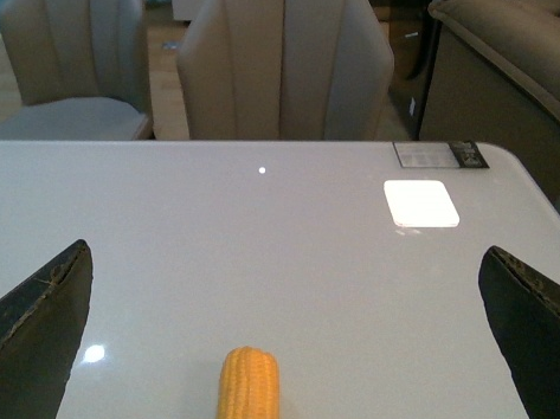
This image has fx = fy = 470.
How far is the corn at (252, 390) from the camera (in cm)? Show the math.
Actual size ≈ 4.8 cm
Endpoints: (219, 389), (278, 391)
Size in pixels = √((278 − 219)² + (391 − 389)²) = 59 px
Distance from the camera = focal length × actual size / size in pixels = 470 × 4.8 / 59 = 38.2 cm
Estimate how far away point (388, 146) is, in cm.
84.4
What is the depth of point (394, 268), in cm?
58.1
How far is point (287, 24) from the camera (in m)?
1.00
